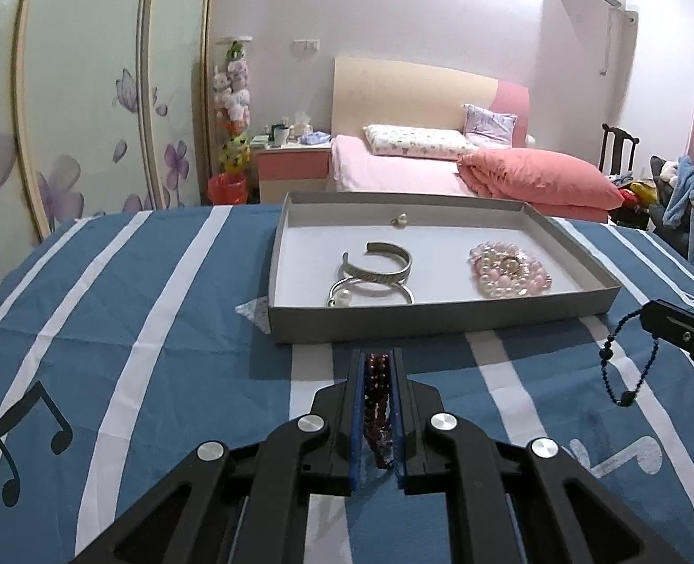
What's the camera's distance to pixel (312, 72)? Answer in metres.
1.823 m

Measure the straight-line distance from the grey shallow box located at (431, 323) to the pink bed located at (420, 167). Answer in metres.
1.564 m

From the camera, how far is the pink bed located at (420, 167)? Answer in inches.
63.7 in

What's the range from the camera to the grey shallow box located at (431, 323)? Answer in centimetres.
22.5 cm

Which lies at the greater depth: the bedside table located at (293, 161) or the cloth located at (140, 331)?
The bedside table

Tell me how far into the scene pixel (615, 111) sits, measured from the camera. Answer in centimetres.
195.6 cm

